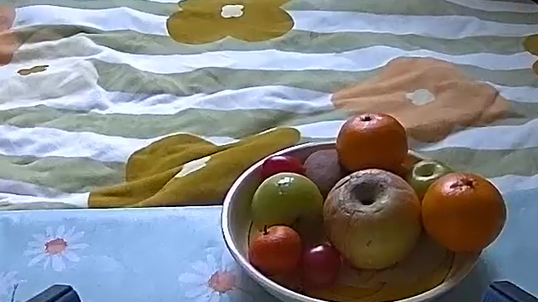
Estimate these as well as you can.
the large yellowish apple at pixel (372,211) - width - 2.6in
Euclidean the green apple at pixel (283,200)–the orange at pixel (462,208) - 5.1in
